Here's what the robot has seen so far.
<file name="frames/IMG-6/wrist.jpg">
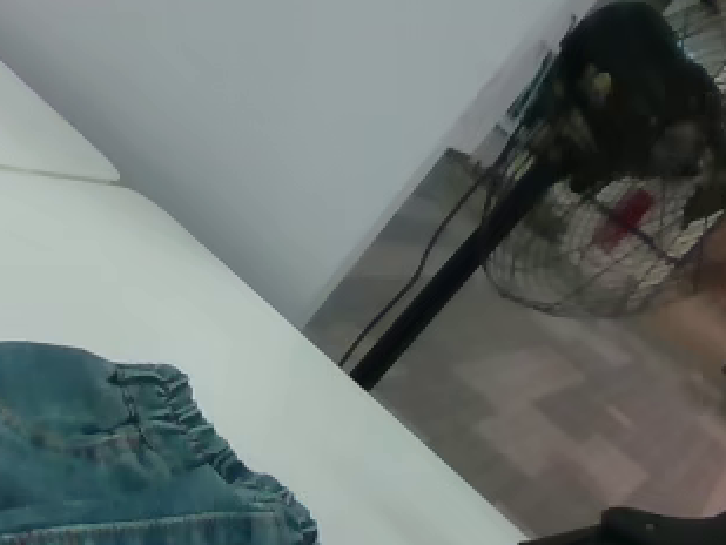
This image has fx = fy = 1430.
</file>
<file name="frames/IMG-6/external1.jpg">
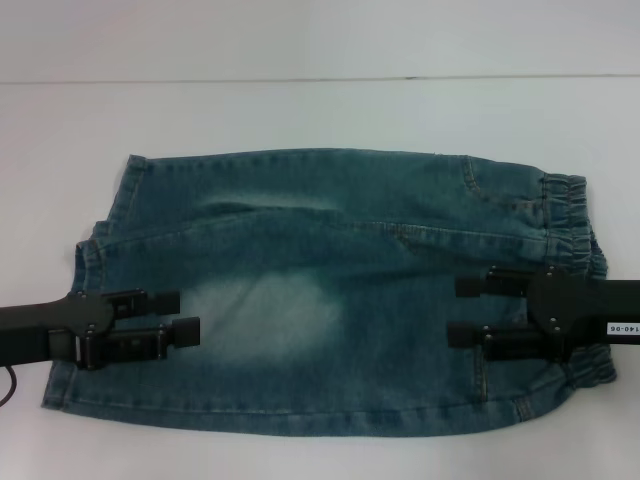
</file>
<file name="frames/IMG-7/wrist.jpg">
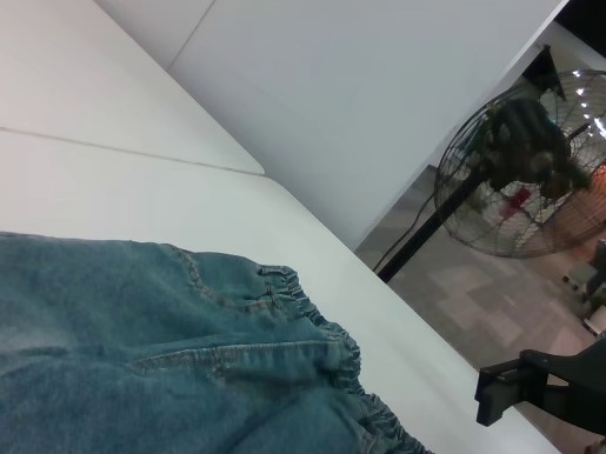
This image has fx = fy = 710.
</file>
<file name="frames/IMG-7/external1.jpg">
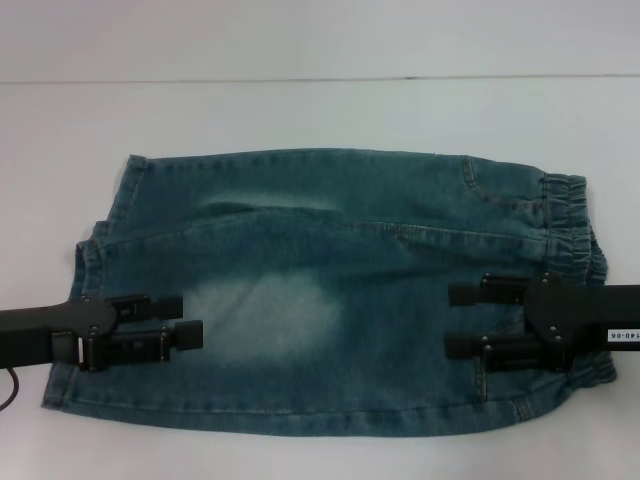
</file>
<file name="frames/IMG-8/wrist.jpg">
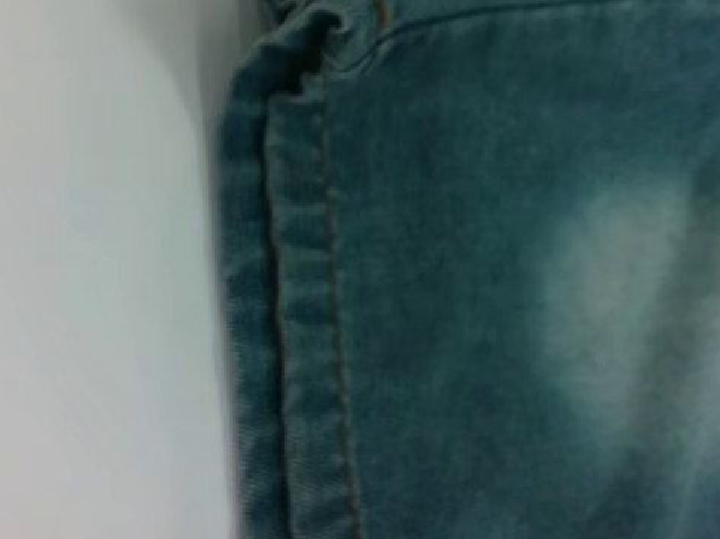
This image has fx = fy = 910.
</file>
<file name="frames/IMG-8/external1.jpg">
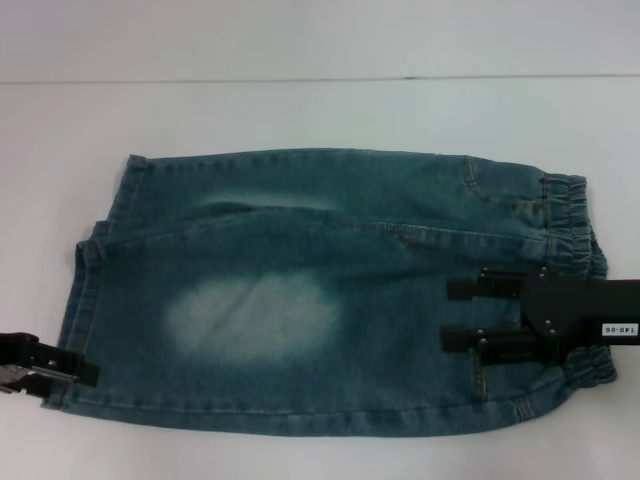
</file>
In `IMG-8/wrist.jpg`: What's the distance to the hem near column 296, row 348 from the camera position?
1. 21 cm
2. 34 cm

1

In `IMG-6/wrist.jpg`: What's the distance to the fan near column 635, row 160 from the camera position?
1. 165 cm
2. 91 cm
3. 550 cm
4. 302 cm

1

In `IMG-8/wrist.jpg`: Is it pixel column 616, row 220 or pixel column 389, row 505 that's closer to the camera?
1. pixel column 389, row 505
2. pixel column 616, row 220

1

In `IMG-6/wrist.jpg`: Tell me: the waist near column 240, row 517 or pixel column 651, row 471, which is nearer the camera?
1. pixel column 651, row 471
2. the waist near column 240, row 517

2

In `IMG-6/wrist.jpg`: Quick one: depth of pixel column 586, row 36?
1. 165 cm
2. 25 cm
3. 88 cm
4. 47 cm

1

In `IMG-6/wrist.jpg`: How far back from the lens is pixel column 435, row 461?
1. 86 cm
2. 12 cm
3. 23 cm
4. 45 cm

1

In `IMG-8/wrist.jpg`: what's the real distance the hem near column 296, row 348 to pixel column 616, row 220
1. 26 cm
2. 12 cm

2

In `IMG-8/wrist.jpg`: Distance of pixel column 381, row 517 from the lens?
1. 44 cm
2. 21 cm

2

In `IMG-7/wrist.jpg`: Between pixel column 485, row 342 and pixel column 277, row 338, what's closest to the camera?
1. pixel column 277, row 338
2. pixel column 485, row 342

1

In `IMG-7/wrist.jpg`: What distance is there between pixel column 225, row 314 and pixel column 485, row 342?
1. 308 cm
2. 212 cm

1

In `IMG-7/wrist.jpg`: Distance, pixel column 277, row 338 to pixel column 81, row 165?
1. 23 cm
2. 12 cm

1

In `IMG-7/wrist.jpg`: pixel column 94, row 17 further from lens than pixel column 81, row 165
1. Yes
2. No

1

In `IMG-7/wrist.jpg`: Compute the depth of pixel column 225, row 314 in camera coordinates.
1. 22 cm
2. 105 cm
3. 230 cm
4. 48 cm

4

